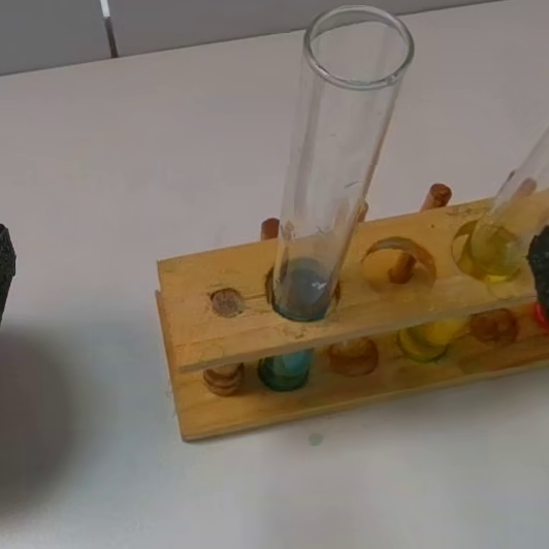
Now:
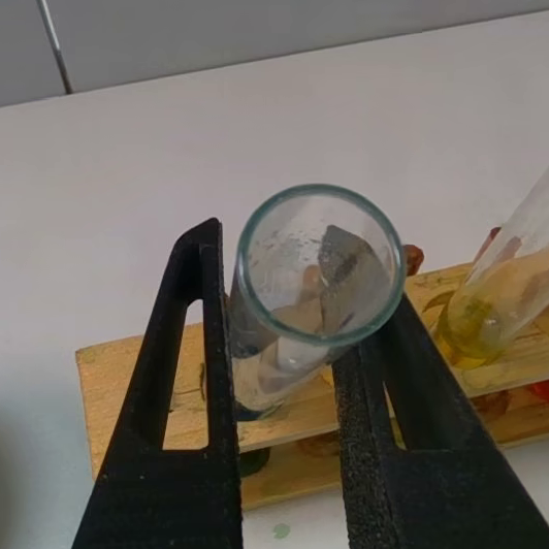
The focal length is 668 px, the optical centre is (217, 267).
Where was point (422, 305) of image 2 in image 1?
[452, 232]
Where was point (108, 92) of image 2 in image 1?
[155, 57]
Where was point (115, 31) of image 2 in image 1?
[164, 0]
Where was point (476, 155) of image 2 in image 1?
[492, 124]
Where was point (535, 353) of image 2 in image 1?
hidden
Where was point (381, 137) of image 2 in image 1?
[406, 106]
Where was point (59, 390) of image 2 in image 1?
[114, 319]
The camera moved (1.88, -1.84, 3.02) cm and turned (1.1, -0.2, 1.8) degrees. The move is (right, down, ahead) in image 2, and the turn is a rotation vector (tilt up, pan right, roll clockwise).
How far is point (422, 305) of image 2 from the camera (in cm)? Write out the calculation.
Same point in image 1: (452, 232)
Lens distortion: small
Without the rotation = (452, 232) rotated by (-1.1, 0.2, -1.8) degrees = (453, 237)
Shift in y = 237 - 305 = -68 px
Pixels from centre = 237 - 267 = -30 px
Depth = (focal length * move down - pixels from centre * move ahead) / shift = (668 * (-1.84) - (-30) * 3.02) / (-68) = (-1229.12 - (-90.6)) / (-68) = -1138.52 / (-68) = 16.7 cm
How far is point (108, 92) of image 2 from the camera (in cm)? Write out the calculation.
Same point in image 1: (155, 57)
Lens distortion: small
Without the rotation = (155, 57) rotated by (-1.1, 0.2, -1.8) degrees = (151, 73)
Shift in x = 151 - 108 = 43 px
Pixels from centre = 151 - 217 = -66 px
Depth = (focal length * move right - pixels from centre * move ahead) / shift = (668 * 1.88 - (-66) * 3.02) / 43 = (1255.84 - (-199.32)) / 43 = 1455.16 / 43 = 33.8 cm
